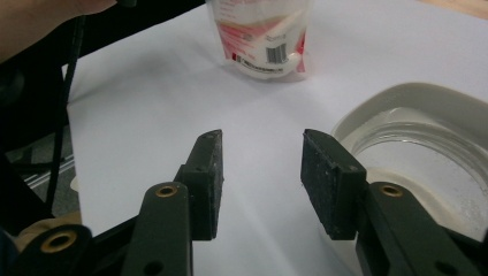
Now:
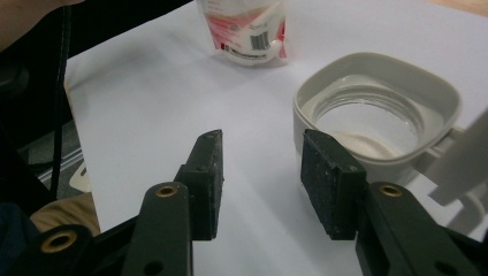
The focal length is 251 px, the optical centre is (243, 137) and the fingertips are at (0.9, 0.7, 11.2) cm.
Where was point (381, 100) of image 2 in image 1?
[436, 142]
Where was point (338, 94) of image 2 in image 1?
[381, 131]
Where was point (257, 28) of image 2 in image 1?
[274, 39]
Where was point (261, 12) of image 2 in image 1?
[279, 21]
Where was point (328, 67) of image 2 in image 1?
[372, 99]
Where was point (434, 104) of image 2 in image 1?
out of view
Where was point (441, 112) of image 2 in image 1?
out of view
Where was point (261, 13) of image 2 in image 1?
[279, 22]
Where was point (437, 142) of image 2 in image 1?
out of view
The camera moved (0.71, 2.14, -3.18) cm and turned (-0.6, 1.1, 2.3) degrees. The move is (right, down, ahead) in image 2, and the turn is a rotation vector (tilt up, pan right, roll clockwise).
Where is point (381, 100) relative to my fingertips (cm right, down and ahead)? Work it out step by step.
Same point in image 1: (436, 142)
Lens distortion: small
Corrected for the turn = (436, 142) rotated by (0.6, -1.1, -2.3) degrees = (428, 132)
Disparity in x = 428 - 381 = 47 px
Pixels from centre = 428 - 243 = 185 px
Depth = (focal length * move right - pixels from centre * move ahead) / disparity = (251 * 0.71 - 185 * (-3.18)) / 47 = (178.21 - (-588.3)) / 47 = 766.51 / 47 = 16.3 cm
Right of the camera = (x - centre x) * depth / focal length = (381 - 243) * 16.3 / 251 = 9.0 cm
Down from the camera = (y - centre y) * depth / focal length = (100 - 137) * 16.3 / 251 = -2.4 cm
Offset = (right, down, depth) - fingertips = (9.0, -2.4, 16.3) - (0.9, 0.7, 11.2) = (8.1, -3.1, 5.1) cm
Would closing now pinch that exact spot? no
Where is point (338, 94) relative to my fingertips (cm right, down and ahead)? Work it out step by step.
Same point in image 1: (381, 131)
Lens distortion: small
Corrected for the turn = (381, 131) rotated by (0.6, -1.1, -2.3) degrees = (374, 123)
Disparity in x = 374 - 338 = 36 px
Pixels from centre = 374 - 243 = 131 px
Depth = (focal length * move right - pixels from centre * move ahead) / disparity = (251 * 0.71 - 131 * (-3.18)) / 36 = (178.21 - (-416.58)) / 36 = 594.79 / 36 = 16.5 cm
Right of the camera = (x - centre x) * depth / focal length = (338 - 243) * 16.5 / 251 = 6.2 cm
Down from the camera = (y - centre y) * depth / focal length = (94 - 137) * 16.5 / 251 = -2.8 cm
Offset = (right, down, depth) - fingertips = (6.2, -2.8, 16.5) - (0.9, 0.7, 11.2) = (5.3, -3.5, 5.3) cm
Would closing now pinch that exact spot? no
